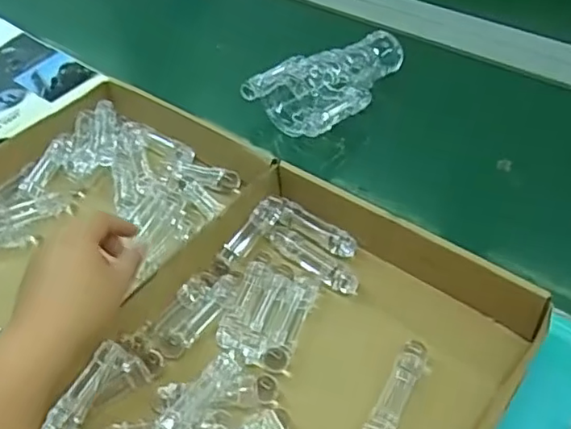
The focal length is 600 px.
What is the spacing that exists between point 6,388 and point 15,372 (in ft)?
0.03

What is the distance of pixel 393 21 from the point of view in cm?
102.9

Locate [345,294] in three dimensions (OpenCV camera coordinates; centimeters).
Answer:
(5.2, 7.0, 52.6)

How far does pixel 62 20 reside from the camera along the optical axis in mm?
1133

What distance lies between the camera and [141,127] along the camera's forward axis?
693 mm

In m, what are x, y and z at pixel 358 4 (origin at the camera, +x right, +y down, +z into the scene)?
(0.127, -0.365, 1.044)

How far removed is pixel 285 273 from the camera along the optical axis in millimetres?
534

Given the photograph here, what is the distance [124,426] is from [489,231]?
2.727 feet

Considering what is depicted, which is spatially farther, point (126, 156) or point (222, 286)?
point (126, 156)

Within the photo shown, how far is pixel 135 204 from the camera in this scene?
0.61 meters

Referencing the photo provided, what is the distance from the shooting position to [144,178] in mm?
635

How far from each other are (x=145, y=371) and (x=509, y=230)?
0.79m

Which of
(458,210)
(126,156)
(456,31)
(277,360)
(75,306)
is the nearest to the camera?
(75,306)

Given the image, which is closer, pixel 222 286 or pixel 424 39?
pixel 222 286

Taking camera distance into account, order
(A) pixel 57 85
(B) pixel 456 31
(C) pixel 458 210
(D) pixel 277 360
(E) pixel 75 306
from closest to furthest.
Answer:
(E) pixel 75 306, (D) pixel 277 360, (A) pixel 57 85, (B) pixel 456 31, (C) pixel 458 210

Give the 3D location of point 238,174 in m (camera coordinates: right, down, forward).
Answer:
(-0.048, -0.041, 0.615)

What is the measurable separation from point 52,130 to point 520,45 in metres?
0.73

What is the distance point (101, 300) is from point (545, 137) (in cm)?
80.1

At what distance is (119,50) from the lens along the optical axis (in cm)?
114.5

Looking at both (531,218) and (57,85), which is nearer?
(57,85)

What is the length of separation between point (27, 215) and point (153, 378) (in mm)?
250

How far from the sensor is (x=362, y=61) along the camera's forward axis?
70.7cm

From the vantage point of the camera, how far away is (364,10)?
3.404 ft
